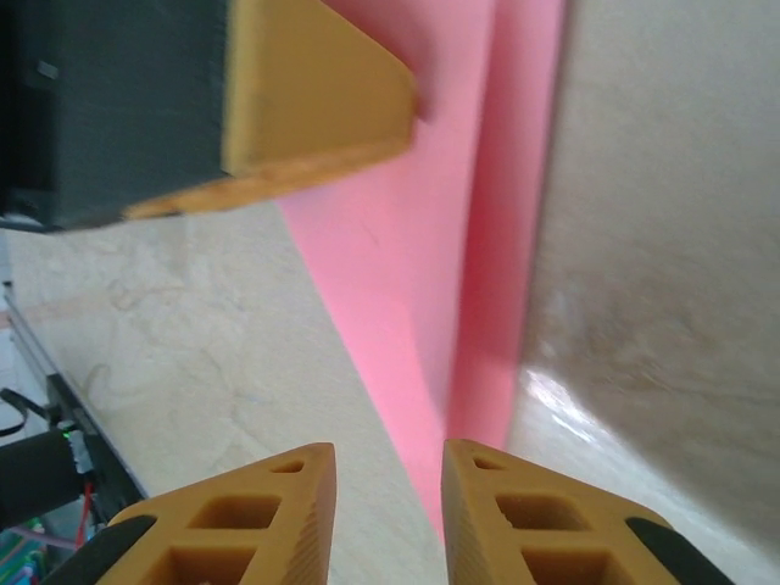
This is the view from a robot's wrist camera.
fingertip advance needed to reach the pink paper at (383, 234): 0.059 m
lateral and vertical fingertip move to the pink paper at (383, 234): 0.003 m left, 0.025 m up
